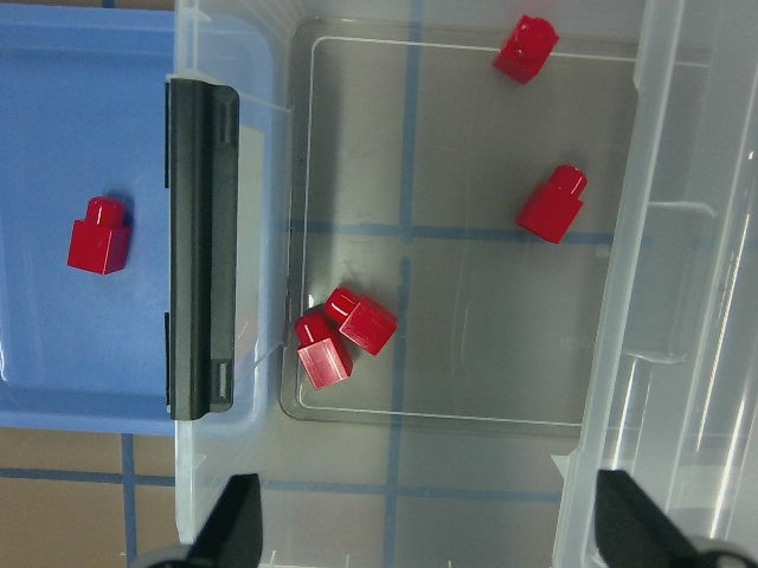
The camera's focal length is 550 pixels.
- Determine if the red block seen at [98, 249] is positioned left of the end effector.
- yes
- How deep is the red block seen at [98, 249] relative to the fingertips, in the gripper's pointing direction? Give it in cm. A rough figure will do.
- 27 centimeters
